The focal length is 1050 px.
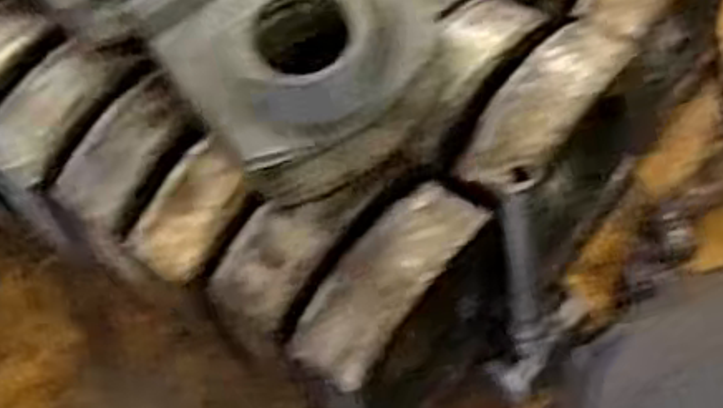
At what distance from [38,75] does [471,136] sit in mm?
334

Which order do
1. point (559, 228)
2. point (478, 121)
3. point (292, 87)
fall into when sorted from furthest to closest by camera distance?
1. point (559, 228)
2. point (478, 121)
3. point (292, 87)

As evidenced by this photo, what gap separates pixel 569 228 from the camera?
2.861 ft

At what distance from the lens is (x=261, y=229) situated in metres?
0.74

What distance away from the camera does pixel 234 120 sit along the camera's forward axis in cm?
71.8

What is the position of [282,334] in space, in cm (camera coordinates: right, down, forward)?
(-5.3, 8.9, 71.6)

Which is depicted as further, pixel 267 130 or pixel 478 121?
pixel 478 121

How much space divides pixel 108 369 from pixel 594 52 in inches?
19.27

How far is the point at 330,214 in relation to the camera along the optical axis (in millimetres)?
736

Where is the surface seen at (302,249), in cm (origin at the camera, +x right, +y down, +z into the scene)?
(-4.0, 3.2, 73.1)

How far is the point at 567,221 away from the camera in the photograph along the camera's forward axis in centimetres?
87.2

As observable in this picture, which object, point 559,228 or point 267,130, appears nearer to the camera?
point 267,130

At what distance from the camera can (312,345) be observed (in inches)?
27.59

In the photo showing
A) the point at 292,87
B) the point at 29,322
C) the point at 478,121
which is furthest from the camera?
the point at 29,322

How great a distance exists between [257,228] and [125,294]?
26.5 cm

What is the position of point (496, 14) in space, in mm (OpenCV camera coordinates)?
(105, -146, 812)

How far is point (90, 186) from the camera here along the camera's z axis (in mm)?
774

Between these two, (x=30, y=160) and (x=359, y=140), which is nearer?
(x=359, y=140)

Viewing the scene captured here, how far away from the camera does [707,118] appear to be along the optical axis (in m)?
0.94

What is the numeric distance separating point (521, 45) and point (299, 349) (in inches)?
11.44

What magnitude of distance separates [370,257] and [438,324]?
0.08 meters

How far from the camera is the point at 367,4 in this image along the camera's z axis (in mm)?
720

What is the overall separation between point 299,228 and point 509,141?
16.5cm
